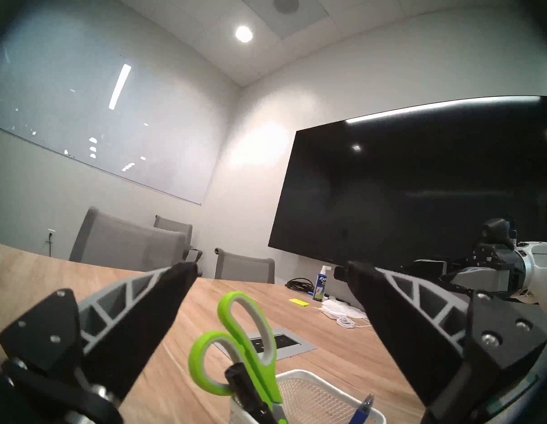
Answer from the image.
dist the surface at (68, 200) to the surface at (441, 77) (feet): 10.3
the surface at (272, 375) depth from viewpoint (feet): 0.5
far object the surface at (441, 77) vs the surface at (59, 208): surface at (59, 208)
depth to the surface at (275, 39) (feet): 6.9
